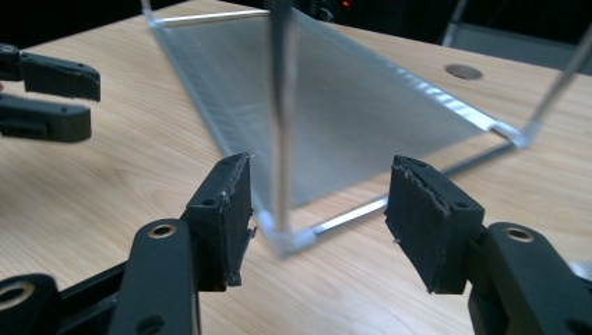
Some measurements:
* **estimated depth of the point at <225, 200>:** 75 mm
* **depth of the point at <469, 224>:** 72 mm
* **extra camera distance the point at <520, 145> compared to the point at <384, 184>:** 47 mm
* **the point at <529, 16> vs the point at <171, 23> nearer camera:** The point at <171, 23>
* **lens-to-point at <239, 69> distance:** 398 mm
